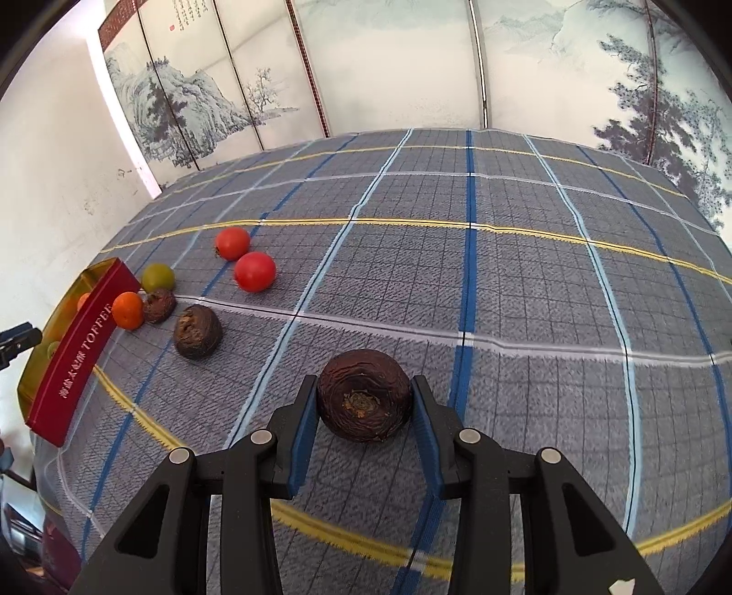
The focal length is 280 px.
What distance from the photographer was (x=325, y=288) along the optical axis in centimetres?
19.1

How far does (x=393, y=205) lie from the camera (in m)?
0.247

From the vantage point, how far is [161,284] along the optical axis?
0.723ft

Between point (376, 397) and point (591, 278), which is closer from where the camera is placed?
point (376, 397)

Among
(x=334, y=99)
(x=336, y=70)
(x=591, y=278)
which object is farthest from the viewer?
(x=334, y=99)

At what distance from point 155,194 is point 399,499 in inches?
85.89

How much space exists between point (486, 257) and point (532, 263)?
34 millimetres

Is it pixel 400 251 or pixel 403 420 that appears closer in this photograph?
pixel 403 420

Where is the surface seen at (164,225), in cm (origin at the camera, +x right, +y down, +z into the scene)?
(-36.0, -15.6, 39.6)

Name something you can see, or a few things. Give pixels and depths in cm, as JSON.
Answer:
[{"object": "plaid tablecloth", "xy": [526, 293], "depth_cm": 15.4}]

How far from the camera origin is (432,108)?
2.061 ft

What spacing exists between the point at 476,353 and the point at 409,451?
0.197 feet

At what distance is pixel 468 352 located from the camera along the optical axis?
13.8 cm

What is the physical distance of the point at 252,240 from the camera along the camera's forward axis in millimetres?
260

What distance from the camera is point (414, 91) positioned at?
0.603m

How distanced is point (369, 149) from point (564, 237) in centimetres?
31.7

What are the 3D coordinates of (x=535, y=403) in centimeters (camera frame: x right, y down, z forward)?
(8.1, 4.3, 11.1)

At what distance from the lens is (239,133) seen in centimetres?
103.5
